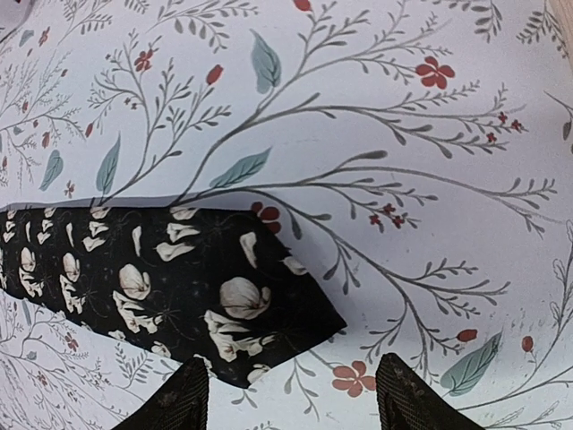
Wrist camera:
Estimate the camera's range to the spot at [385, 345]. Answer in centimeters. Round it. Roughly 11 cm from the viewpoint.
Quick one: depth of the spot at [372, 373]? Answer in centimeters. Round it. It's roughly 11 cm from the lens.
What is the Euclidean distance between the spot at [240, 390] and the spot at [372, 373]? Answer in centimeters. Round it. I get 6 cm.
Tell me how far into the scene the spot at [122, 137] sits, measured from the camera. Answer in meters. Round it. Estimated at 0.14 m.
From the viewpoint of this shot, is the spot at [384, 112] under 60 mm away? no
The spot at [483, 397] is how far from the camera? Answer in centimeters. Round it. Maybe 10 cm.
